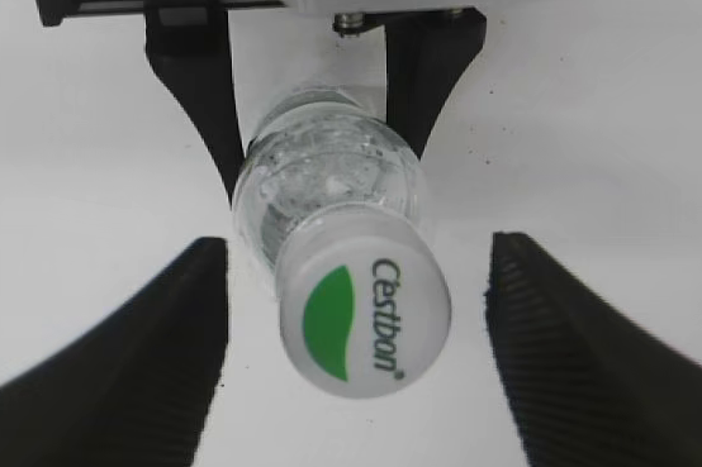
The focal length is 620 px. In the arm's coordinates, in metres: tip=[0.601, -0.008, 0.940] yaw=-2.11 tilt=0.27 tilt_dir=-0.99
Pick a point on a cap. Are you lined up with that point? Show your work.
Cap: at (364, 309)
Spot straight below the gripper: (363, 281)
Gap right in the image ≈ -0.001 m
Gap up in the image ≈ -0.001 m
Image right, in the arm's axes = (cos(yaw), sin(yaw)) = (cos(-2.11), sin(-2.11)) = (-0.513, -0.858)
Image up, in the arm's axes = (-sin(yaw), cos(yaw)) = (0.858, -0.513)
Move = gap right × image right + gap up × image up = -0.001 × (-0.513, -0.858) + (-0.001) × (0.858, -0.513) = (0.000, 0.001) m
Target = tip + move = (0.601, -0.008) + (0.000, 0.001) = (0.601, -0.007) m
Distance to move = √(0.000² + 0.001²) = 0.001 m
Lined up (within 0.02 m)? 0.001 < 0.02, so yes
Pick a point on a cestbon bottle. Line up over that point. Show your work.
Cestbon bottle: at (330, 176)
Spot straight below the gripper: (363, 281)
Gap right in the image ≈ -0.003 m
Gap up in the image ≈ 0.012 m
Image right, in the arm's axes = (cos(yaw), sin(yaw)) = (cos(-2.11), sin(-2.11)) = (-0.513, -0.858)
Image up, in the arm's axes = (-sin(yaw), cos(yaw)) = (0.858, -0.513)
Move = gap right × image right + gap up × image up = -0.003 × (-0.513, -0.858) + 0.012 × (0.858, -0.513) = (0.012, -0.004) m
Target = tip + move = (0.601, -0.008) + (0.012, -0.004) = (0.613, -0.012) m
Distance to move = √(0.012² + (-0.004)²) = 0.013 m
Lined up before moving (within 0.02 m)? 0.013 < 0.02, so yes
